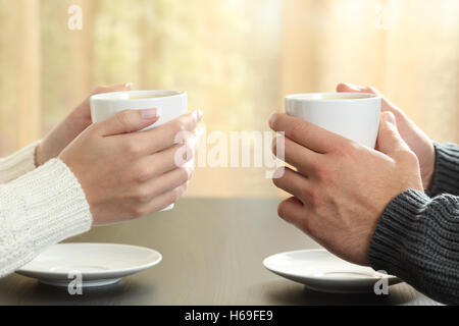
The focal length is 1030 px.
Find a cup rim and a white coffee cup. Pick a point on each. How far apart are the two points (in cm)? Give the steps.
Cup rim: pixel (137, 93), depth ≈ 98.8 cm
White coffee cup: pixel (140, 102), depth ≈ 90.7 cm
Gap across the image ≈ 1.7 cm
Depth gap = 98.8 - 90.7 = 8.1 cm
Straight-line distance = √(gap across the image² + depth gap²) = √(1.7² + 8.1²) = 8.3 cm
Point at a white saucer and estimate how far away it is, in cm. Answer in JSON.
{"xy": [89, 263], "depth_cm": 98.4}
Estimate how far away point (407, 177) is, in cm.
89.1
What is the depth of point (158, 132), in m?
0.917
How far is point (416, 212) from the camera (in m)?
0.869
